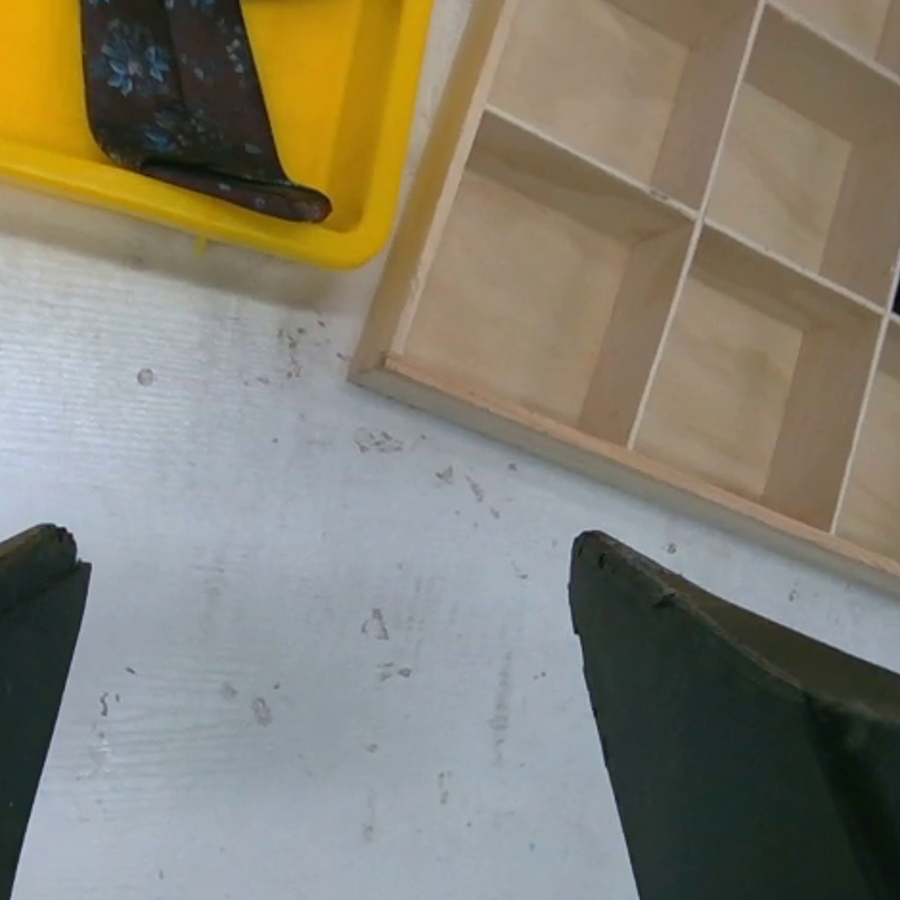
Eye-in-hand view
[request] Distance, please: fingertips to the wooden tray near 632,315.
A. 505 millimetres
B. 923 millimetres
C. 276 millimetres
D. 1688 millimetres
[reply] C
